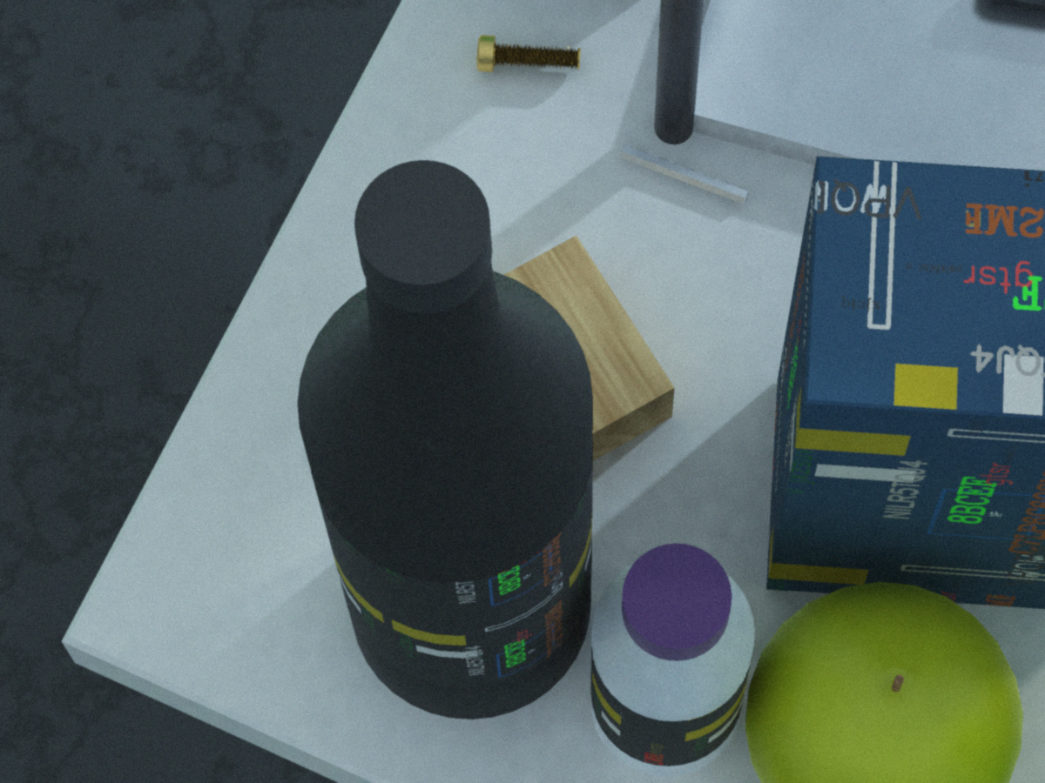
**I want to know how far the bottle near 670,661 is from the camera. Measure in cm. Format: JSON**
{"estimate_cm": 82.0}

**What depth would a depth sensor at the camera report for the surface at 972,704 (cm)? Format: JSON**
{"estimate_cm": 84.9}

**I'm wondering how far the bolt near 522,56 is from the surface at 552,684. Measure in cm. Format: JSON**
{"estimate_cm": 21.6}

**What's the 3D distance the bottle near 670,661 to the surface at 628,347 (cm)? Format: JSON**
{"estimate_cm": 14.5}

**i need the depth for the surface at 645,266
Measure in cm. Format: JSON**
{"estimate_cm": 97.4}

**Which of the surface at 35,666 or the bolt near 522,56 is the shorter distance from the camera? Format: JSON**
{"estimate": "bolt near 522,56"}

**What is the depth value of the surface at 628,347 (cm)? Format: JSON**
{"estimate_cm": 93.5}

